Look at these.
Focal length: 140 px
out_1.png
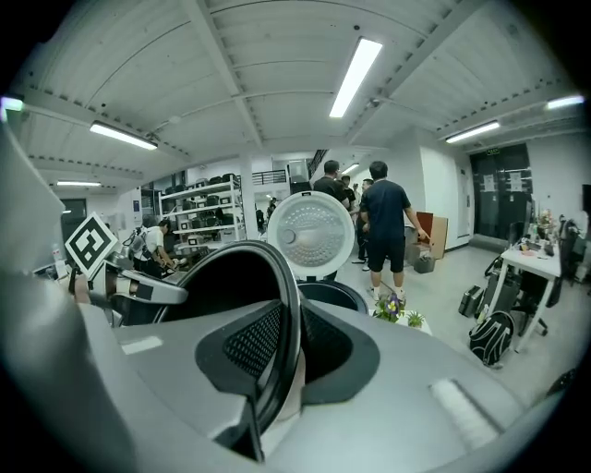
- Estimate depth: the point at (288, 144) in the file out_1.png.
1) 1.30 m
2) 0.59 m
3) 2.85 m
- 3
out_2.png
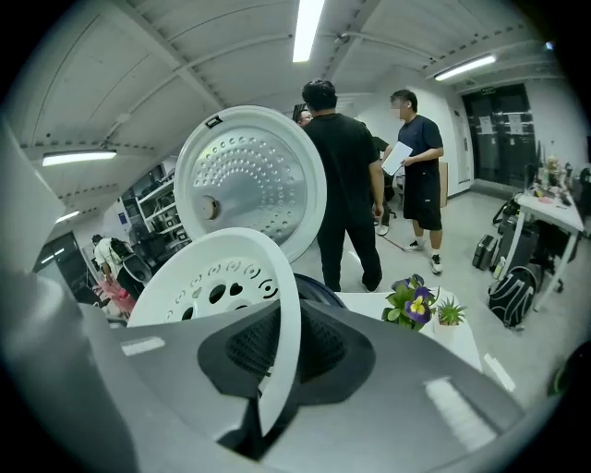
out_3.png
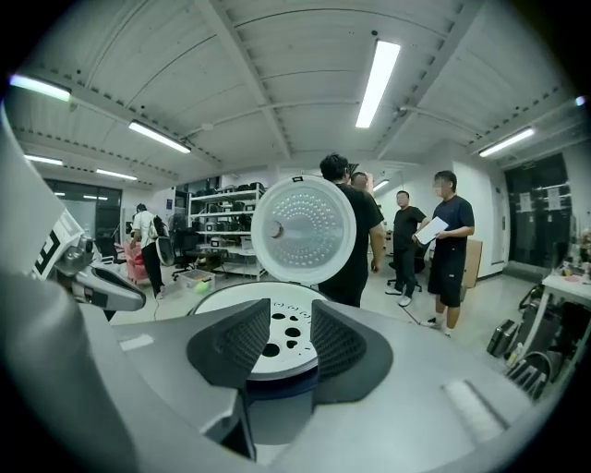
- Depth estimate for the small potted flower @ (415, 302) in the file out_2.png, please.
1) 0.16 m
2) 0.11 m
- 1
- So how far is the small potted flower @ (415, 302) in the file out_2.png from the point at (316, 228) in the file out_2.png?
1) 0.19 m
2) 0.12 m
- 1
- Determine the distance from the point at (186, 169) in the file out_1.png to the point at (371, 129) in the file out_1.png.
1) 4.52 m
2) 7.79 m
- 1
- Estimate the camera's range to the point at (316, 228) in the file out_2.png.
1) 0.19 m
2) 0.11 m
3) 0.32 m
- 1
